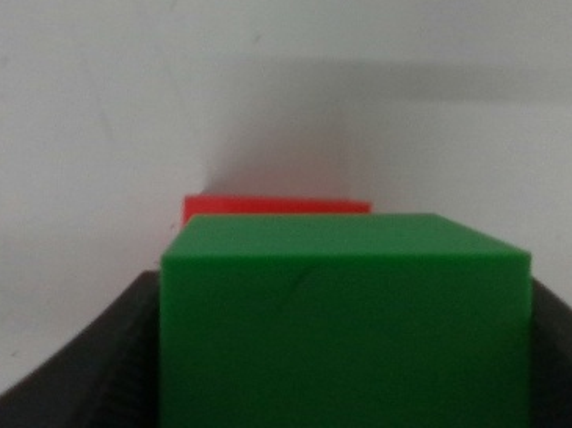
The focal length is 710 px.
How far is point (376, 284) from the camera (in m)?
0.10
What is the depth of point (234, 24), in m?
0.24
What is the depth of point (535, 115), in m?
0.24
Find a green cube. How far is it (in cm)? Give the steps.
Location: (347, 319)
Edge pixels: (162, 321), (528, 321)
Span in the image = 528 - 162 = 366 px
Actual span ≈ 5.2 cm
Depth = focal length * actual span / span in the image = 710 * 5.2 / 366 = 10.1 cm
